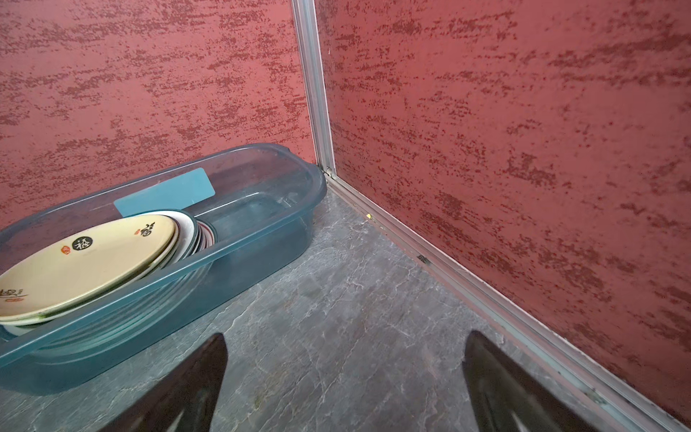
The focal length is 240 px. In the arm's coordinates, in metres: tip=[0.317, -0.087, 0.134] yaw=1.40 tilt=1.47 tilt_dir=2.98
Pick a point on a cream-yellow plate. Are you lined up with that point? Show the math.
Cream-yellow plate: at (90, 261)
Where the gripper would land if lowered vertically: below the picture
Gap right in the picture ≈ -0.290 m
Gap up in the picture ≈ 0.149 m
Picture right, in the arm's axes = (cos(yaw), sin(yaw)) = (cos(1.40), sin(1.40)) = (0.170, 0.985)
Picture up, in the arm's axes = (-sin(yaw), cos(yaw)) = (-0.985, 0.170)
Move = gap right × picture right + gap up × picture up = -0.290 × (0.170, 0.985) + 0.149 × (-0.985, 0.170) = (-0.196, -0.260) m
Target = tip + move = (0.317, -0.087) + (-0.196, -0.260) = (0.121, -0.347) m
Length of the move = √((-0.196)² + (-0.260)²) = 0.326 m
Lined up (within 0.02 m)? 0.326 ≥ 0.02, so no
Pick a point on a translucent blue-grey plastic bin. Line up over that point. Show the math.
Translucent blue-grey plastic bin: at (270, 188)
Where the gripper would land if lowered vertically: below the picture
Gap right in the picture ≈ -0.139 m
Gap up in the picture ≈ 0.341 m
Picture right, in the arm's axes = (cos(yaw), sin(yaw)) = (cos(1.40), sin(1.40)) = (0.170, 0.985)
Picture up, in the arm's axes = (-sin(yaw), cos(yaw)) = (-0.985, 0.170)
Move = gap right × picture right + gap up × picture up = -0.139 × (0.170, 0.985) + 0.341 × (-0.985, 0.170) = (-0.360, -0.079) m
Target = tip + move = (0.317, -0.087) + (-0.360, -0.079) = (-0.043, -0.166) m
Length of the move = √((-0.360)² + (-0.079)²) = 0.369 m
Lined up before moving (within 0.02 m)? 0.369 ≥ 0.02, so no
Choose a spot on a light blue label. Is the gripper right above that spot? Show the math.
Light blue label: at (178, 192)
Where the gripper would land if lowered vertically: below the picture
Gap right in the picture ≈ -0.265 m
Gap up in the picture ≈ 0.288 m
Picture right, in the arm's axes = (cos(yaw), sin(yaw)) = (cos(1.40), sin(1.40)) = (0.170, 0.985)
Picture up, in the arm's axes = (-sin(yaw), cos(yaw)) = (-0.985, 0.170)
Move = gap right × picture right + gap up × picture up = -0.265 × (0.170, 0.985) + 0.288 × (-0.985, 0.170) = (-0.329, -0.212) m
Target = tip + move = (0.317, -0.087) + (-0.329, -0.212) = (-0.012, -0.299) m
Length of the move = √((-0.329)² + (-0.212)²) = 0.391 m
Lined up (within 0.02 m)? 0.391 ≥ 0.02, so no
